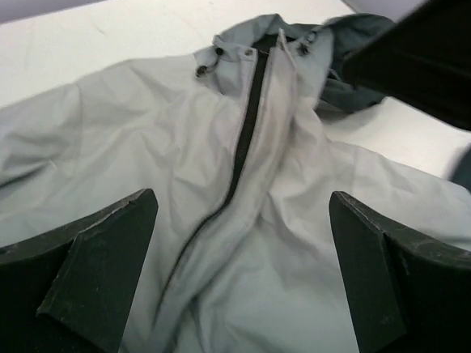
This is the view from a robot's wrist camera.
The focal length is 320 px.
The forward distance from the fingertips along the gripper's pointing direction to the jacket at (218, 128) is 0.185 m.
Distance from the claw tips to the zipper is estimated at 0.242 m.
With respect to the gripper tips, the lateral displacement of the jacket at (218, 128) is 0.036 m left.
